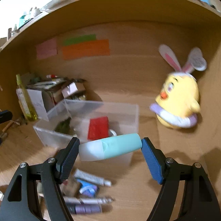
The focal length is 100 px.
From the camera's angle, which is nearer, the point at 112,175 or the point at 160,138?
the point at 112,175

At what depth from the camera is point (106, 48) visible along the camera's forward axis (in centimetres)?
33.8

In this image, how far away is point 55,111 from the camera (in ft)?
1.001

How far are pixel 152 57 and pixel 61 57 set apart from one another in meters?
0.370

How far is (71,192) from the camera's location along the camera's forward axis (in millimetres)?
142

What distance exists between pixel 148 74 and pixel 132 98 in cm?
11.9

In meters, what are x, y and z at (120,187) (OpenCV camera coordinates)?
(0.020, 0.152, 0.168)

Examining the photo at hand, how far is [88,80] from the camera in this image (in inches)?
16.54

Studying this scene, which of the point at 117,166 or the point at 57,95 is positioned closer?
the point at 117,166

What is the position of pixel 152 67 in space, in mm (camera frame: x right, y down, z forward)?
(154, -158, 337)

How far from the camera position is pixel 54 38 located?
1.102 feet

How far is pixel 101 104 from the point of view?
1.046 feet

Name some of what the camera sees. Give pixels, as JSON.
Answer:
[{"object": "clear bin", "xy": [95, 108]}]

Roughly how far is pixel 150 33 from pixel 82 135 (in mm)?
414

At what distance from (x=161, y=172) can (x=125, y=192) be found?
0.148 metres

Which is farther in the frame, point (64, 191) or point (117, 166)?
point (117, 166)

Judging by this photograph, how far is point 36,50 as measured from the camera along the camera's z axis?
374 millimetres

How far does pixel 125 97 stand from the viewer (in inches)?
16.72
